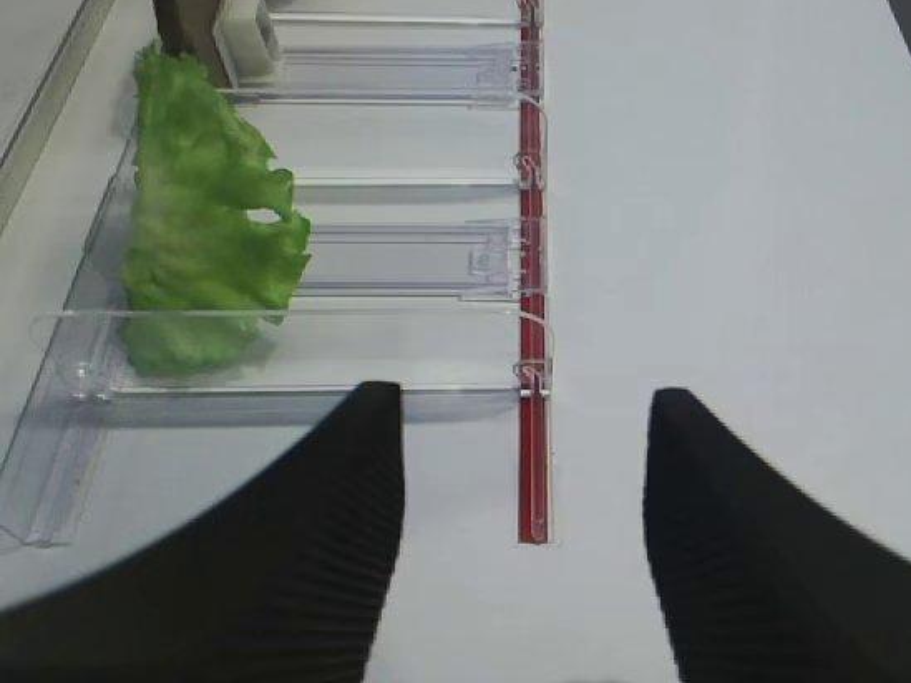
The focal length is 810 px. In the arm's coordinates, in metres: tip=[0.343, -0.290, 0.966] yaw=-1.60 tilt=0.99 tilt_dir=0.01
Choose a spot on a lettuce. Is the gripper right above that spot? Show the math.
Lettuce: at (201, 256)
Where the gripper would land: (559, 641)
Error right in the image ≈ -0.123 m
Error up in the image ≈ 0.116 m
Image right, in the arm's axes = (cos(yaw), sin(yaw)) = (cos(-1.60), sin(-1.60)) = (-0.029, -1.000)
Image up, in the arm's axes = (-sin(yaw), cos(yaw)) = (1.000, -0.029)
Move = error right × image right + error up × image up = -0.123 × (-0.029, -1.000) + 0.116 × (1.000, -0.029) = (0.120, 0.120) m
New position = tip + move = (0.343, -0.290) + (0.120, 0.120) = (0.463, -0.170) m
Distance to move = √(0.120² + 0.120²) = 0.170 m
Lined up (within 0.02 m)? 0.170 ≥ 0.02, so no
